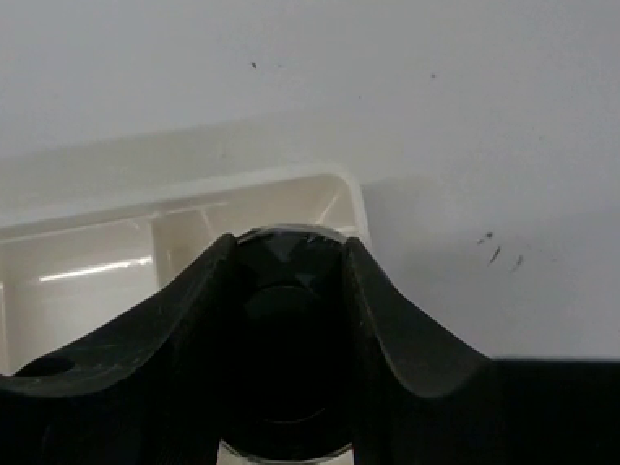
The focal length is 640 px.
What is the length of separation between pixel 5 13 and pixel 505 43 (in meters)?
0.31

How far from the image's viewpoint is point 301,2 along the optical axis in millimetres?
385

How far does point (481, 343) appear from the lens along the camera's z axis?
35.6cm

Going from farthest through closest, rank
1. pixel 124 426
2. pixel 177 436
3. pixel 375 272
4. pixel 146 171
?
pixel 146 171 > pixel 375 272 > pixel 177 436 > pixel 124 426

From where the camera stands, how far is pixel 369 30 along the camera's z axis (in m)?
0.39

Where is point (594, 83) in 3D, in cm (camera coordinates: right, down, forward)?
(18.1, -9.4, 39.3)

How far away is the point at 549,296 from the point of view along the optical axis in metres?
0.36

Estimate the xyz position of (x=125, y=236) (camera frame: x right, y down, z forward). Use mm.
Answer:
(-85, 1, 297)

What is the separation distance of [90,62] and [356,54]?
158mm

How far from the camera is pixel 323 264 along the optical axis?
0.14 meters

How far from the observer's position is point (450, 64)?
0.39 meters

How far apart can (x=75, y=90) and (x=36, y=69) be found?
0.03 m

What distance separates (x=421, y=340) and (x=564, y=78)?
0.35m

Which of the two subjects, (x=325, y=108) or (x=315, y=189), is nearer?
(x=315, y=189)

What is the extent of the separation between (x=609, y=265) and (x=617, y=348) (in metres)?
0.05

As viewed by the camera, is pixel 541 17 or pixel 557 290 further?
pixel 541 17

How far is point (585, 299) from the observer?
1.199 ft

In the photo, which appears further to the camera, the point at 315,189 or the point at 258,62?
the point at 258,62

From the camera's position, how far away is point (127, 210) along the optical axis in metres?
0.27

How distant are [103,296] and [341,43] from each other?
7.91 inches

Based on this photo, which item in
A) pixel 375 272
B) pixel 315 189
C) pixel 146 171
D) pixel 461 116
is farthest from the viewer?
pixel 461 116

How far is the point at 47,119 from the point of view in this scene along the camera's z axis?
1.168ft

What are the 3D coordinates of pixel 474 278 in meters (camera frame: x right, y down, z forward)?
(0.093, 0.025, 0.362)
